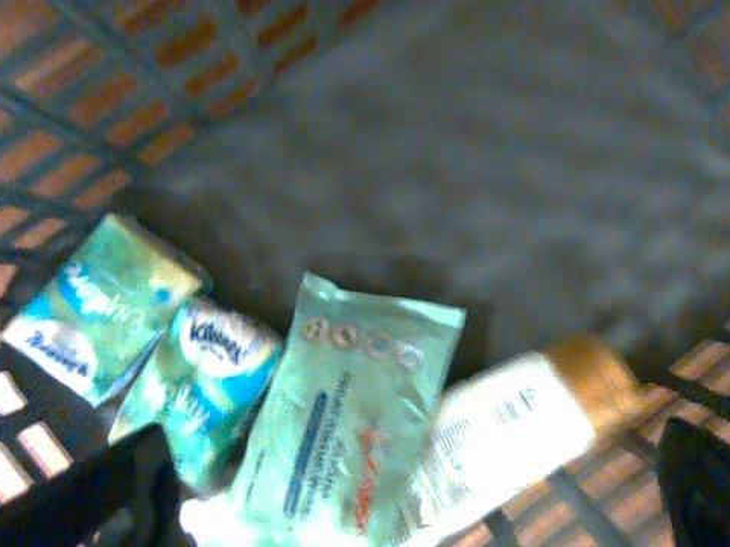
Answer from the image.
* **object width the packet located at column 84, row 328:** 4.9 cm
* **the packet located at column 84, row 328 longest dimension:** 7.4 cm
